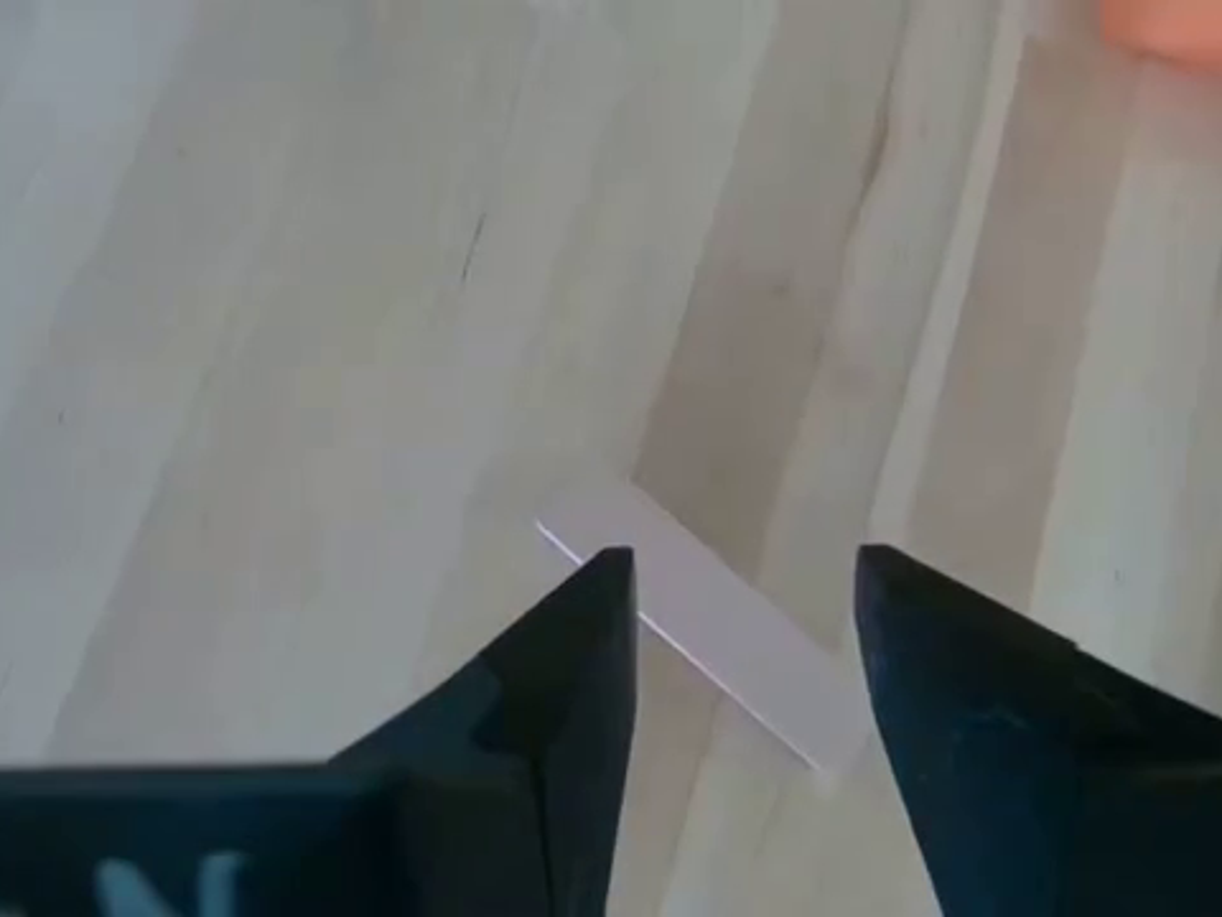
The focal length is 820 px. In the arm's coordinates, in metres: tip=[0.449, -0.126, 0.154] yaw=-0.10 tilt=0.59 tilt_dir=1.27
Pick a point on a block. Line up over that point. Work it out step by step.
Block: pixel (693, 635)
Going straight down, the gripper lands at: (635, 619)
Error right in the picture ≈ 0.019 m
Error up in the picture ≈ -0.005 m
Picture right, in the arm's axes = (cos(yaw), sin(yaw)) = (cos(-0.10), sin(-0.10)) = (0.995, -0.100)
Picture up, in the arm's axes = (-sin(yaw), cos(yaw)) = (0.100, 0.995)
Move = error right × picture right + error up × picture up = 0.019 × (0.995, -0.100) + (-0.005) × (0.100, 0.995) = (0.018, -0.007) m
New position = tip + move = (0.449, -0.126) + (0.018, -0.007) = (0.467, -0.133) m
Distance to move = √(0.018² + (-0.007)²) = 0.019 m
Lined up already (within 0.02 m)? 0.019 < 0.02, so yes
